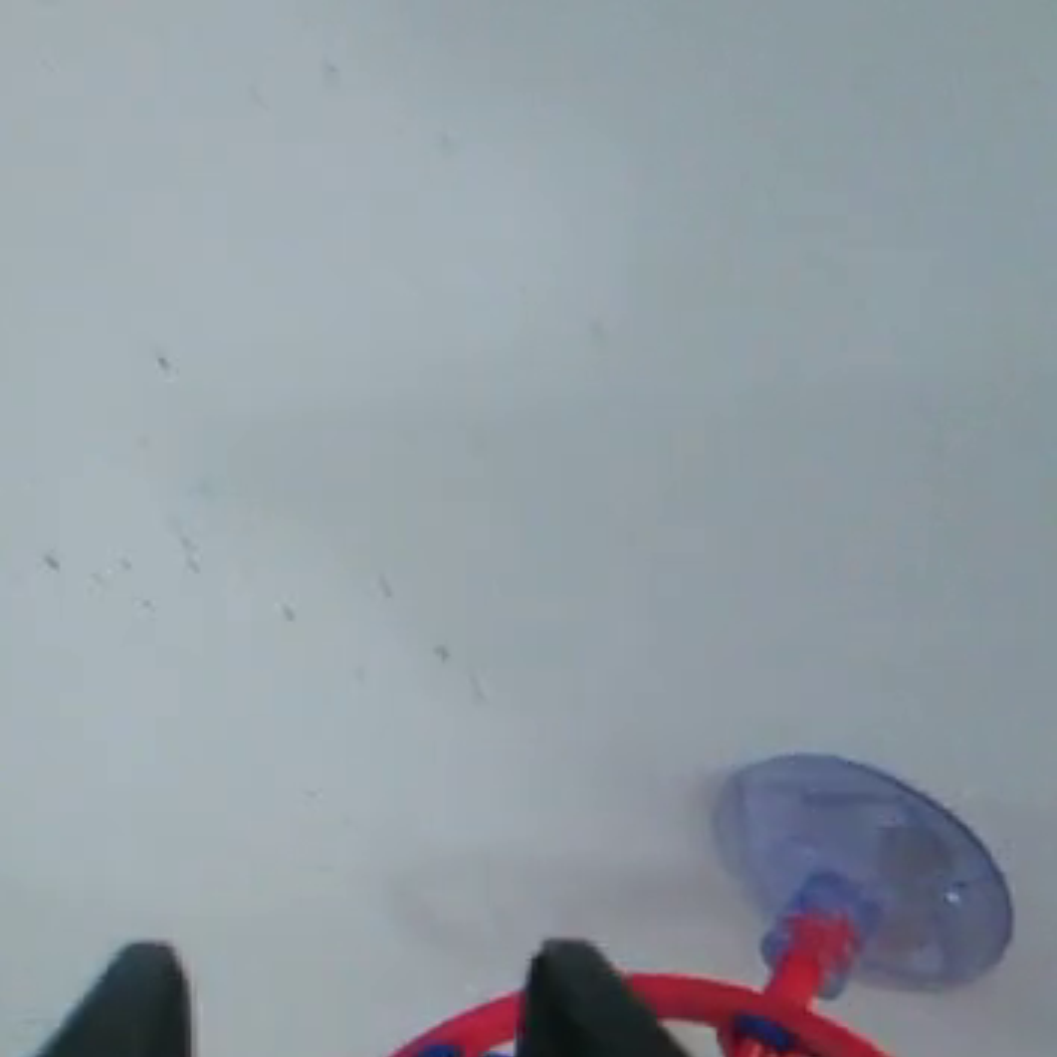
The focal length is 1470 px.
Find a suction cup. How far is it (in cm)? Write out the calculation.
Pixel: (864, 867)
Edges: (715, 839), (1009, 903)
Size in pixels = √((1009 − 715)² + (903 − 839)²) = 301 px
Real size ≈ 4.0 cm
Depth = focal length × real size / size in pixels = 1470 × 4.0 / 301 = 19.5 cm
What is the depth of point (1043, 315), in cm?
14.7
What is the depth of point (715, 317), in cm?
16.8
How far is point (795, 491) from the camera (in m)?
0.176
